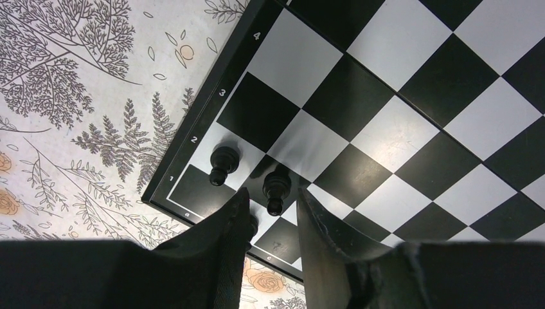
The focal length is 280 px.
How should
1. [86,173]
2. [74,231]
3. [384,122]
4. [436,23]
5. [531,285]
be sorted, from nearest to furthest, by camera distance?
[531,285]
[436,23]
[384,122]
[86,173]
[74,231]

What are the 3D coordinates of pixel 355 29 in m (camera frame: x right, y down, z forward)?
(0.035, -0.055, 0.119)

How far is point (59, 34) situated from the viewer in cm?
14.4

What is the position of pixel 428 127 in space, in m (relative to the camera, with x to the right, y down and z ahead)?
(0.077, -0.015, 0.138)

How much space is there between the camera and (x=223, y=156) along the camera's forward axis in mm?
150

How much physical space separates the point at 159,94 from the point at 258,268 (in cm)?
15.1

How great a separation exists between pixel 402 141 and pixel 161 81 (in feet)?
0.436

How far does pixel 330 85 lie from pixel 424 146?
0.060 m

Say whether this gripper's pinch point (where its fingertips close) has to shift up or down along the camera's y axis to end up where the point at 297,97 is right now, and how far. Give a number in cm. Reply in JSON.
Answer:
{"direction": "up", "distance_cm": 4.7}

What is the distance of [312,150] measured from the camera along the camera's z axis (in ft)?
0.487

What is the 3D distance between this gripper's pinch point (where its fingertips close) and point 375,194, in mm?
60

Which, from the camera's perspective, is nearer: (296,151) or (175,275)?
(175,275)

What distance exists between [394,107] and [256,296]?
0.197m

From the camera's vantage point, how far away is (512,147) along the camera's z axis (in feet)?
0.458

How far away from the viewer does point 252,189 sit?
0.164m

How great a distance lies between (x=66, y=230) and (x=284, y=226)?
0.176 meters

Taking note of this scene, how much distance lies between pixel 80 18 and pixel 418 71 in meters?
0.167

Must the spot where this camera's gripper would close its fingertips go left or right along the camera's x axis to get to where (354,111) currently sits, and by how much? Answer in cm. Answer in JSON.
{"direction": "right", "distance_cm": 4.0}

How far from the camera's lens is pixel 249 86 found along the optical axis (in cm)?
13.4

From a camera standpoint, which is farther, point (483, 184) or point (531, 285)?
point (483, 184)

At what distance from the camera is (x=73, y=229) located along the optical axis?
21.7 cm

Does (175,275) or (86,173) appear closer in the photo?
(175,275)

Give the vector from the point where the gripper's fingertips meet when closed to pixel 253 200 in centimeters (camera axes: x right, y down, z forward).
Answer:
(-1.2, 0.8, 1.9)

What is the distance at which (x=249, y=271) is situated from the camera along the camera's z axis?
0.746 ft

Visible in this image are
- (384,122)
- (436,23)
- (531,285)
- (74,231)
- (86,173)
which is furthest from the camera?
(74,231)

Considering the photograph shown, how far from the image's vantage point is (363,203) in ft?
0.536

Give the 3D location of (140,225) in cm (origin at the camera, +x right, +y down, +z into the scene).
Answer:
(-10.2, 5.1, 20.9)
